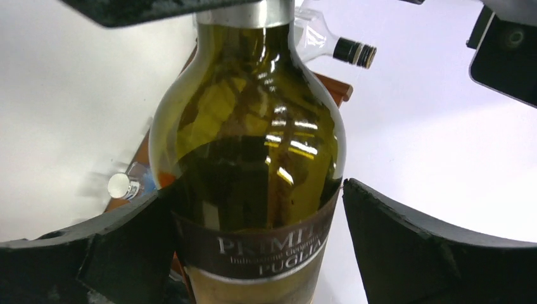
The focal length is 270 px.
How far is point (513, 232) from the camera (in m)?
0.573
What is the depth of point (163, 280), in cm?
11.6
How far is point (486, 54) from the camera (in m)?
0.124
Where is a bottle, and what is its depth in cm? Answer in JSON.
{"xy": [247, 135], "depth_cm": 8.5}
